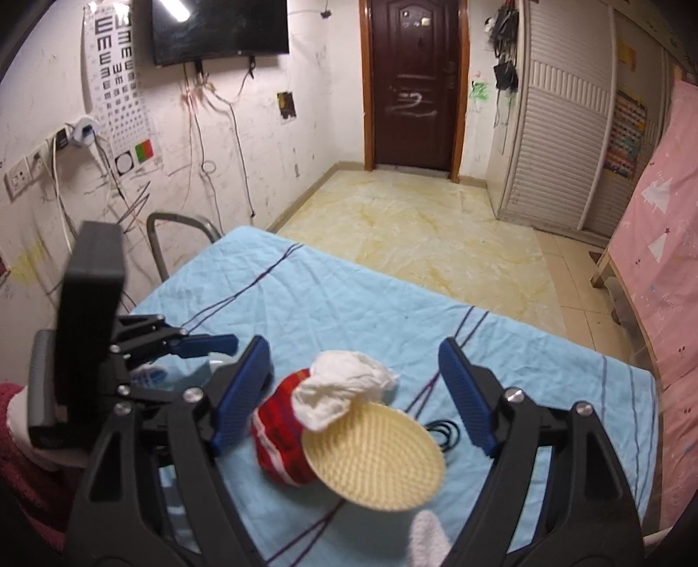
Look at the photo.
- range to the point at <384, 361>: 0.7 feet
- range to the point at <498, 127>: 5.5 feet
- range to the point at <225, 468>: 0.4 feet
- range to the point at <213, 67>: 2.7 feet
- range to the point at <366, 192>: 6.9 feet
